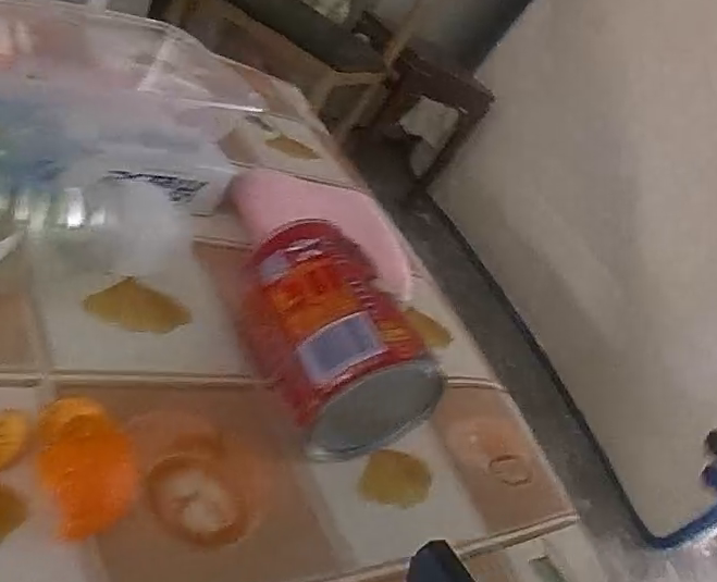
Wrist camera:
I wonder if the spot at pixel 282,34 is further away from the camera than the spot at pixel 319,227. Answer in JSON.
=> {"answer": true}
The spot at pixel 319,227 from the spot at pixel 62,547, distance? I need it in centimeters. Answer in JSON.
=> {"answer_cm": 17.7}
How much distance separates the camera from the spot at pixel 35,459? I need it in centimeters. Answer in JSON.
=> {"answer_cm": 19.6}
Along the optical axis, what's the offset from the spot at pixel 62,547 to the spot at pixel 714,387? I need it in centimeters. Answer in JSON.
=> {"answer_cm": 126.4}
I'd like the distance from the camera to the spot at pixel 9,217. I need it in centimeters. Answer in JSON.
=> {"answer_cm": 20.0}
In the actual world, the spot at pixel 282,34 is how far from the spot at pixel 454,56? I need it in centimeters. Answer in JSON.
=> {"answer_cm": 114.4}
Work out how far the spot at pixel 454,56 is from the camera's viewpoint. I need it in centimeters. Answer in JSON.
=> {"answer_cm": 220.4}
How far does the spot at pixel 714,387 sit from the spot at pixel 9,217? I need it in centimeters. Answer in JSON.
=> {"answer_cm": 160.0}
